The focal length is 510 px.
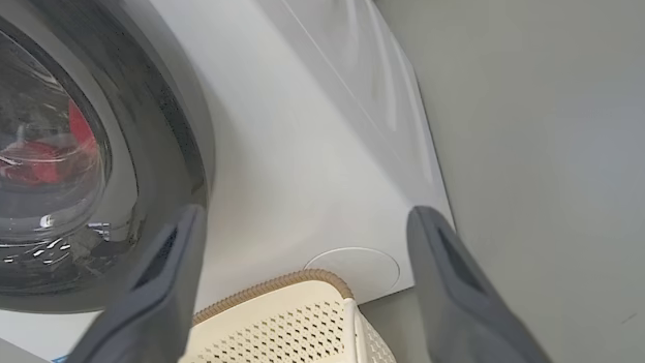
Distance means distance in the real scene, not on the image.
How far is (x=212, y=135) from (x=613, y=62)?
494mm

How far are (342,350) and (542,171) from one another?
0.293 m

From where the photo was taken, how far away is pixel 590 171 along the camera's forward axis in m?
0.544

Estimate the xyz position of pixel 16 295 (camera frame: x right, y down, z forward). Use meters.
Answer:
(-0.316, 0.118, 0.511)

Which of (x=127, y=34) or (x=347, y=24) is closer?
(x=127, y=34)

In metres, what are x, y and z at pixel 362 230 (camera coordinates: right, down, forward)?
(0.036, 0.046, 0.493)

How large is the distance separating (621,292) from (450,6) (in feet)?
1.873

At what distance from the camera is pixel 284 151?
0.417 m

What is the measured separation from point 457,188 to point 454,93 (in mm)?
171

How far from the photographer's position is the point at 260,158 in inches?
16.70

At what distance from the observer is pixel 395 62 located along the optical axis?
65.4 centimetres

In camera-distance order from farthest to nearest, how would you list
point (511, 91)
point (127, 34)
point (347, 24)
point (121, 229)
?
1. point (511, 91)
2. point (347, 24)
3. point (121, 229)
4. point (127, 34)

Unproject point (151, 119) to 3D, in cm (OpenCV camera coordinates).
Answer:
(-11.8, -4.2, 34.1)

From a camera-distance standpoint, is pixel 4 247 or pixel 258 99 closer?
pixel 258 99

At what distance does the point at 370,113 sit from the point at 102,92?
0.732 feet

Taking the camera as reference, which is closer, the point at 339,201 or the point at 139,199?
the point at 139,199

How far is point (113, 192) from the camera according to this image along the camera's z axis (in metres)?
0.409

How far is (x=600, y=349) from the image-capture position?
1.456 feet

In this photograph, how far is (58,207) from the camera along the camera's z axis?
502mm

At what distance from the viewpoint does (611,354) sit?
17.16 inches

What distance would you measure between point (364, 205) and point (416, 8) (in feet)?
1.954

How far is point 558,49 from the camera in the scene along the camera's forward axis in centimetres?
67.0

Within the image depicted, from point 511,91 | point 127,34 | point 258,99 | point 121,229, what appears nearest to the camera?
point 127,34
